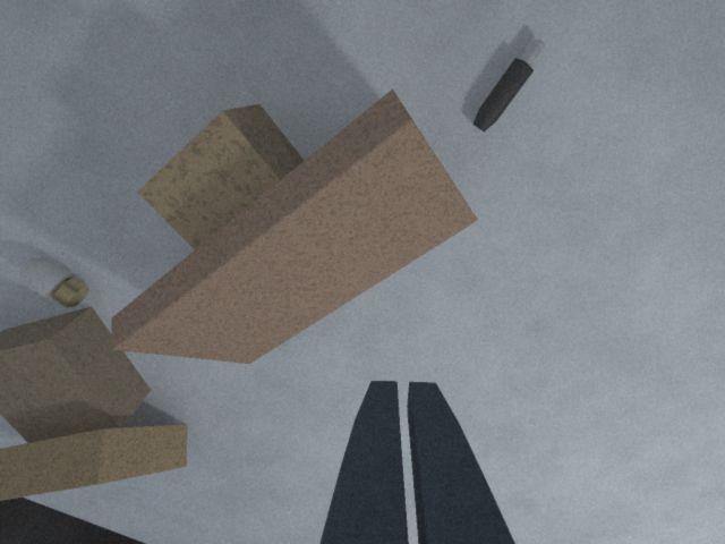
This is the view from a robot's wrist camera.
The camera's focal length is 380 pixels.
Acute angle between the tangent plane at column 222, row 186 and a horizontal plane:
0°
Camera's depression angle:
63°
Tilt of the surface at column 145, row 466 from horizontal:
90°
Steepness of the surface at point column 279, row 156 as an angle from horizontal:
90°
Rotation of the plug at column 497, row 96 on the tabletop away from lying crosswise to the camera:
58°
